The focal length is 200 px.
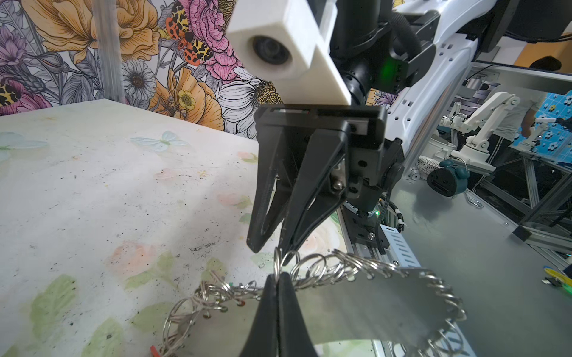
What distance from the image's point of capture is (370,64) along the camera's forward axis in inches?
7.98

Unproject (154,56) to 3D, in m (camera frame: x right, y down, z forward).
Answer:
(-0.393, -0.341, 0.635)

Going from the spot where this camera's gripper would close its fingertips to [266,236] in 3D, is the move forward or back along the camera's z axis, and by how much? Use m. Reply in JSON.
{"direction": "forward", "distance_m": 0.038}

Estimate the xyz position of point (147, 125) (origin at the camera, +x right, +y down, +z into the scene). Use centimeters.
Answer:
(-34.9, -11.6, 53.6)

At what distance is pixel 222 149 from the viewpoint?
526 mm

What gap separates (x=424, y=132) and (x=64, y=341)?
0.839 m

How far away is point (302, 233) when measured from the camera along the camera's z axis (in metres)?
0.133

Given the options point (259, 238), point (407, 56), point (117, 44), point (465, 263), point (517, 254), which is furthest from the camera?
point (117, 44)

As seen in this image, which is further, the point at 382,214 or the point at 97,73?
the point at 97,73

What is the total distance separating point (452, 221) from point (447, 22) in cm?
43.9

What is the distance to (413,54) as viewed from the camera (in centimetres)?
19.7

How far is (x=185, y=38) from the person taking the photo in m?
0.608

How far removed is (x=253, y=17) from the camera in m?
0.081

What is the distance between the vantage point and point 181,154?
0.452 m

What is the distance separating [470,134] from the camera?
42.23 inches

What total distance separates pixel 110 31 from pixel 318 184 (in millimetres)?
819

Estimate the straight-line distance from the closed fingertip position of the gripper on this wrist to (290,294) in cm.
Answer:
1.8

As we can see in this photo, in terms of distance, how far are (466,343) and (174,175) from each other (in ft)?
1.598

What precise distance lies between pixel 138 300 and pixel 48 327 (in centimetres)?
6.1

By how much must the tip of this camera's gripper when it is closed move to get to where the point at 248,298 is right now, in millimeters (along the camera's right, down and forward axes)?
(-16, 15, 18)

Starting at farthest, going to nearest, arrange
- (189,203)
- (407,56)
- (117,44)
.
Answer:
(117,44) → (189,203) → (407,56)

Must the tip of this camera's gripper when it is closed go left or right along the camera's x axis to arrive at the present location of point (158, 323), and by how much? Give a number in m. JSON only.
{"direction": "left", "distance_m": 0.110}

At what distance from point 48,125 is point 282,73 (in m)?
0.582

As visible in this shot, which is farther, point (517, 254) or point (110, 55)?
point (110, 55)

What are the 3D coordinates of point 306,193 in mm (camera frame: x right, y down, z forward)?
(16, 12, 120)

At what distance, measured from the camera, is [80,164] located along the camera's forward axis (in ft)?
1.125

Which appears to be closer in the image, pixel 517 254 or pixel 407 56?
pixel 407 56
